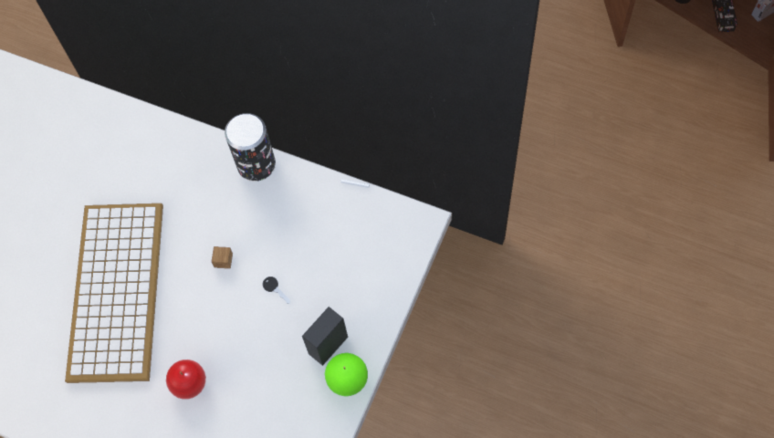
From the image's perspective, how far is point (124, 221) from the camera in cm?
177.0

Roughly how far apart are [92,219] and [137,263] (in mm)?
114

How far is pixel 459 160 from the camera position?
2.41 meters

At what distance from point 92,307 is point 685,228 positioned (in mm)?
1600

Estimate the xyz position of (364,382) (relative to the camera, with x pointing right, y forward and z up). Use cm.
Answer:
(-3.4, 162.0, -24.7)

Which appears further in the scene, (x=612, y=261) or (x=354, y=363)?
(x=612, y=261)

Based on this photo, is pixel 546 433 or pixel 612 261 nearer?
pixel 546 433

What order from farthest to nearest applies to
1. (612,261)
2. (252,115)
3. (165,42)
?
(612,261) → (165,42) → (252,115)

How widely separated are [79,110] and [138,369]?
0.50 metres

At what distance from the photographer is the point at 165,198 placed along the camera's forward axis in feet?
5.91

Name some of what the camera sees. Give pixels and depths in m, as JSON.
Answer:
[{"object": "block", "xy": [222, 257], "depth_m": 1.724}, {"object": "can", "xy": [250, 147], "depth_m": 1.699}]

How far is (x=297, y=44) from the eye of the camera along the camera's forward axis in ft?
7.35

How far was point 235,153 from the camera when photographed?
5.660 ft

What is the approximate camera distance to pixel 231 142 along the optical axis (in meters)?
1.70

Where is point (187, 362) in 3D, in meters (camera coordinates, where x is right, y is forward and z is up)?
(-0.302, 1.632, -0.218)

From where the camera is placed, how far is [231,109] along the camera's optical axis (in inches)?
105.20

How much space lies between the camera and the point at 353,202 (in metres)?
1.78

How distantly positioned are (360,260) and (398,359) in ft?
3.04
